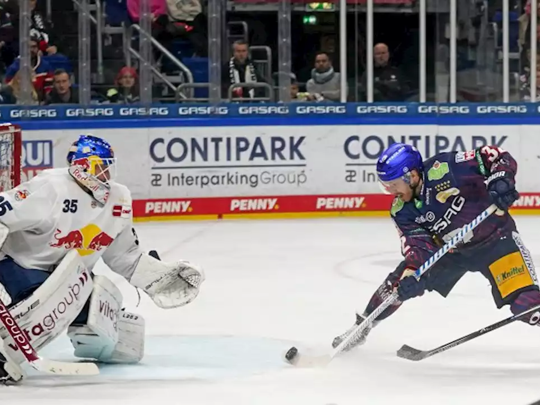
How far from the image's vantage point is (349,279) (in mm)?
13595

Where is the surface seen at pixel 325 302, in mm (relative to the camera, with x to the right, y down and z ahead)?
(258, 468, 12243)

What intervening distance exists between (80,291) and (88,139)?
530 mm

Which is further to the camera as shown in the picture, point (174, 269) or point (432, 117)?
point (432, 117)

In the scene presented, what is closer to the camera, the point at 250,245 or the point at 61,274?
the point at 61,274

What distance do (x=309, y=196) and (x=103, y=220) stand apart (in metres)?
10.0

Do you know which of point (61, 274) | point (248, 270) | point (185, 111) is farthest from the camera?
point (185, 111)

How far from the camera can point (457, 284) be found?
13.1 m

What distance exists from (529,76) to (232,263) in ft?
18.3

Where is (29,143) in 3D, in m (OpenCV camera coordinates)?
(-1.64, -0.40, 17.88)

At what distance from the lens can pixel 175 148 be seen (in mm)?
18482

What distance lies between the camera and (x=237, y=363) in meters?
9.44

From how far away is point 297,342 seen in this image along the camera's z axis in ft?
34.0

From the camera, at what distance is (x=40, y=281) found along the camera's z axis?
8.75 m

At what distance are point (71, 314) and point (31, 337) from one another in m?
0.19

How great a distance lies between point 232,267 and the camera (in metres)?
14.2

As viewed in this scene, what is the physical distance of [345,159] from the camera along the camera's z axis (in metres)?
18.9

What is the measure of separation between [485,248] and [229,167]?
9623 mm

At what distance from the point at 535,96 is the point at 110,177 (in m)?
10.8

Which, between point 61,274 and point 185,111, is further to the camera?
point 185,111

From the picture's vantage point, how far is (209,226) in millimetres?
17780

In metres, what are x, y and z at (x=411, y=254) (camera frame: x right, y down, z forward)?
(0.50, 0.19, 9.26)

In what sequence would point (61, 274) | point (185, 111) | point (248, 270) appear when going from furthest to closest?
point (185, 111) > point (248, 270) > point (61, 274)
